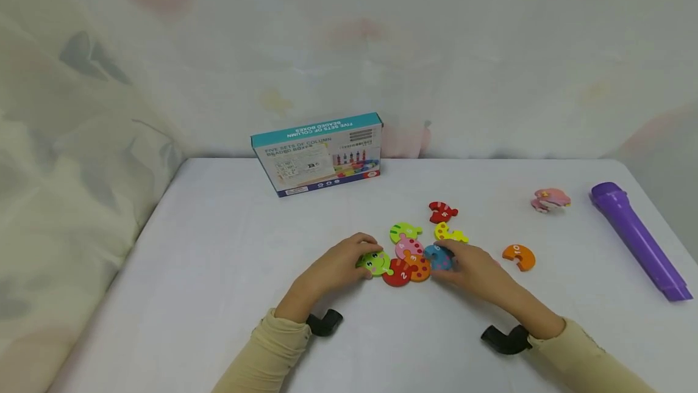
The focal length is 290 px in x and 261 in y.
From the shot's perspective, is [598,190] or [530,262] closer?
[530,262]

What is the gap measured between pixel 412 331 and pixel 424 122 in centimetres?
43.5

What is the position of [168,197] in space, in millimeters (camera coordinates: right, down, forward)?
(-395, 1, 642)

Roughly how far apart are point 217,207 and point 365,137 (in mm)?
356

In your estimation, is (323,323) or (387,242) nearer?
(323,323)

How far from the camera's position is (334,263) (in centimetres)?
43.4

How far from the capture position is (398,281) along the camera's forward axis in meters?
0.481

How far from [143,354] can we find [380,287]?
373 mm

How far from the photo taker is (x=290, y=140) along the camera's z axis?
48.7 centimetres

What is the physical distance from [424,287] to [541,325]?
6.82 inches

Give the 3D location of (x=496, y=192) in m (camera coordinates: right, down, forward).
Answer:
(0.311, -0.010, 0.590)

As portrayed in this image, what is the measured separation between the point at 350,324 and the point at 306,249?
0.175 m

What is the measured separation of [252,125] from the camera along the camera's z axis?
604 millimetres

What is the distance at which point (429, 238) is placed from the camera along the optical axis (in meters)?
0.524

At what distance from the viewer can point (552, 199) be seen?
20.05 inches

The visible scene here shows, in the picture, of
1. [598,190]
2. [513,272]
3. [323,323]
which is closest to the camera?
[323,323]

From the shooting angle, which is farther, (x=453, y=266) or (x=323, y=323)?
(x=453, y=266)

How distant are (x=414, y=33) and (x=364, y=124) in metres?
0.170

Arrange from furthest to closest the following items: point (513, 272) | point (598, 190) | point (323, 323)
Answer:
point (598, 190)
point (513, 272)
point (323, 323)

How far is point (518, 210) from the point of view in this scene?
1.818 feet

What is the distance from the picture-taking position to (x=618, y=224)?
506 mm

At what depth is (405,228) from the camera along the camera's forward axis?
1.768 feet

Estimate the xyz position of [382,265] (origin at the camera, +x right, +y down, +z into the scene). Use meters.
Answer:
(0.059, 0.132, 0.495)
